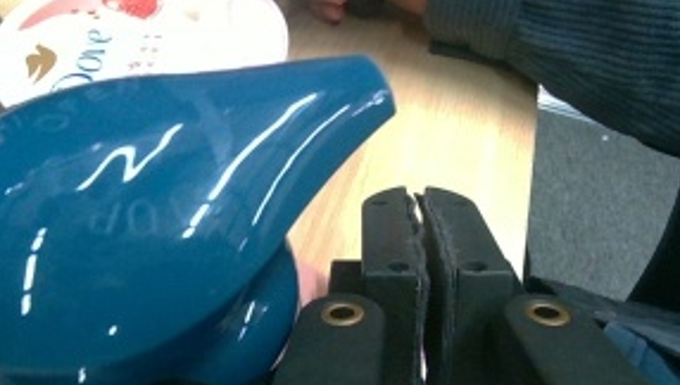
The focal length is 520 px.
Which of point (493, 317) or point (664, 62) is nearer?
point (493, 317)

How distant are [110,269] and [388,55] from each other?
0.25 meters

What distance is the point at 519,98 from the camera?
10.89 inches

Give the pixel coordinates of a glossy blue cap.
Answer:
(136, 241)

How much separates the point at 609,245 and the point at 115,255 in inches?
38.33

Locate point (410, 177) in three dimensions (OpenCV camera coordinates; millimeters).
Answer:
(33, -7, 241)

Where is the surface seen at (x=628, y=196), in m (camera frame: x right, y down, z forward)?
(0.551, 0.007, 0.955)

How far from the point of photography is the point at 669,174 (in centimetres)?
99.1

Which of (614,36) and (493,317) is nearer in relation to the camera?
(493,317)

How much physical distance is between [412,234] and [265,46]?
111mm

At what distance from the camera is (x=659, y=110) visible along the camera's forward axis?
230 millimetres

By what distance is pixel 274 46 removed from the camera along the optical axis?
0.597 feet

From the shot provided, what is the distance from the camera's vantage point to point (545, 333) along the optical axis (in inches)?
2.65

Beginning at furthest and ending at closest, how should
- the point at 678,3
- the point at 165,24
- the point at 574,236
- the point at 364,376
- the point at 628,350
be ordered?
the point at 574,236, the point at 628,350, the point at 678,3, the point at 165,24, the point at 364,376

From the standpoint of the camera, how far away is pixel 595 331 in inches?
2.66

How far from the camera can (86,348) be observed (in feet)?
0.20

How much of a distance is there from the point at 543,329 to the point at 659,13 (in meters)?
0.21

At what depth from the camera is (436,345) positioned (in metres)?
0.08
